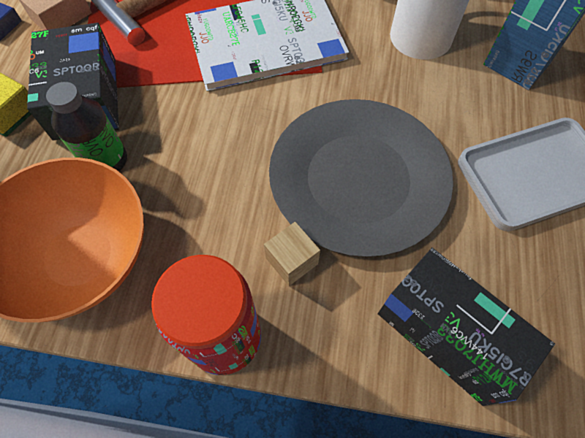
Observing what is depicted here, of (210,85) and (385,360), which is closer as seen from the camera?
(385,360)

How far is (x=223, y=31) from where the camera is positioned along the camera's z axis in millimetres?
638

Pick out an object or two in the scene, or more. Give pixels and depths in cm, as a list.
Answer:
- jar (208,314): 33.5 cm
- plate (360,177): 54.8 cm
- box (74,65): 54.5 cm
- bottle (85,126): 47.7 cm

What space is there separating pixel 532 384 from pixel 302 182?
1.046 feet

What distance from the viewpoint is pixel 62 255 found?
1.655 ft

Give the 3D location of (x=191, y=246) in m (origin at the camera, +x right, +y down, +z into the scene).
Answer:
(-0.113, 0.031, 0.514)

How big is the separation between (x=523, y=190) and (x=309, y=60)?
0.317 meters

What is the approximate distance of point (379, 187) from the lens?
0.542 metres

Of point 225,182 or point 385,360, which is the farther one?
point 225,182

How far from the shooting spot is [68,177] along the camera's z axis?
50.6 centimetres

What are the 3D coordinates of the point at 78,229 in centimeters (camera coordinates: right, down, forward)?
(-24.2, 1.2, 51.8)

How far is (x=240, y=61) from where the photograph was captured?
2.010ft

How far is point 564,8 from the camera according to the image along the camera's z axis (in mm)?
509

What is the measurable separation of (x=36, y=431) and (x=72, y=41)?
0.465 meters

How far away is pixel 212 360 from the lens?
14.48 inches

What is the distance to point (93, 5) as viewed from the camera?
680 millimetres

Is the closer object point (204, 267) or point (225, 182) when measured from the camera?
point (204, 267)

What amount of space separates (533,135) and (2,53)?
72.4 cm
